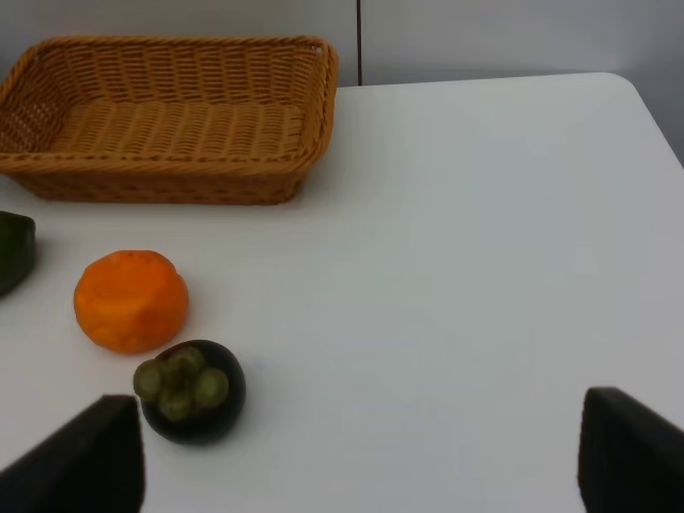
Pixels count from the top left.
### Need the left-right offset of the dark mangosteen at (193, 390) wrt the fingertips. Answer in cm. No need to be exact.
Left: 9 cm.

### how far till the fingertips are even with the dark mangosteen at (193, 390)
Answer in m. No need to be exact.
0.22 m.

